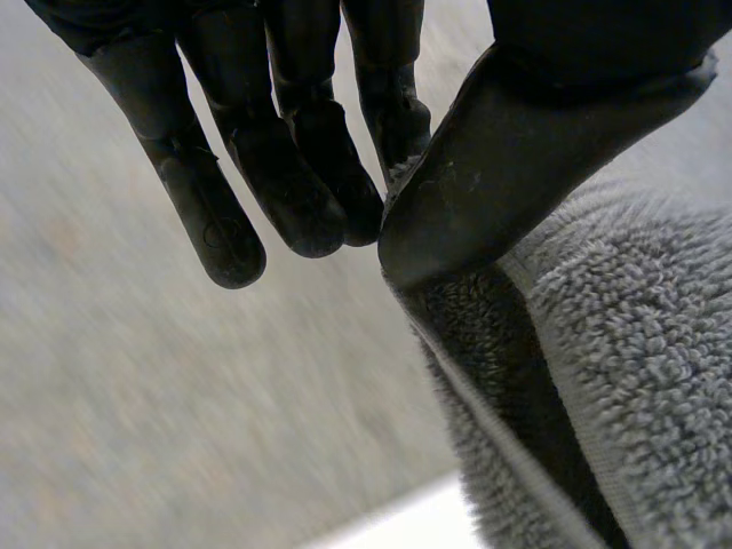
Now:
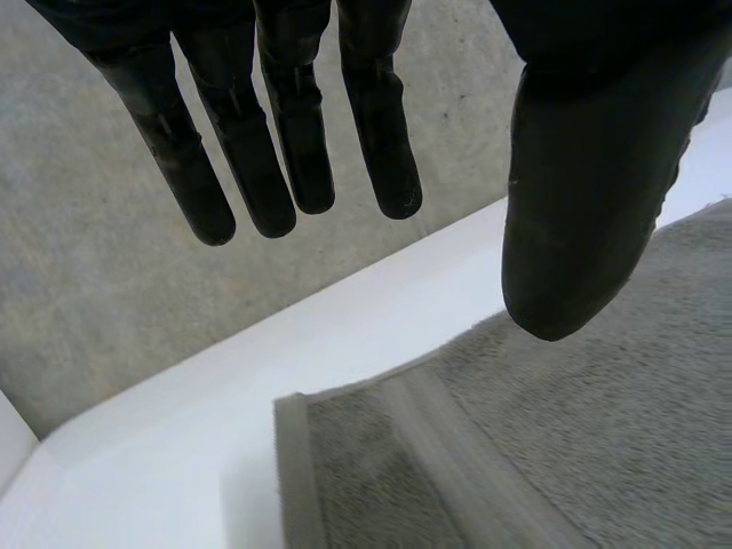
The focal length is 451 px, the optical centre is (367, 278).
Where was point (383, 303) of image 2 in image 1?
out of view
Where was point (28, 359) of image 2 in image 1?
out of view
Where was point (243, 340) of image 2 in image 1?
out of view
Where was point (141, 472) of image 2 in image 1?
out of view
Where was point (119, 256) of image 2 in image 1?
out of view
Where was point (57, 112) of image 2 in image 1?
out of view
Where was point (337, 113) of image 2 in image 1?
[294, 371]
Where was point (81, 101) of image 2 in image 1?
out of view
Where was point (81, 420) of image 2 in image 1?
out of view
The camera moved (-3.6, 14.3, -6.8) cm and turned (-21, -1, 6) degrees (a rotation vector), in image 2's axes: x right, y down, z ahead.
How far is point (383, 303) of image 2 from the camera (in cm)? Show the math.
In image 1: out of view, so can't triangulate
Depth by eye ≈ 50.6 cm
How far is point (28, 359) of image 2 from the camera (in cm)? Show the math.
In image 1: out of view, so can't triangulate
Depth by eye ≈ 52.9 cm
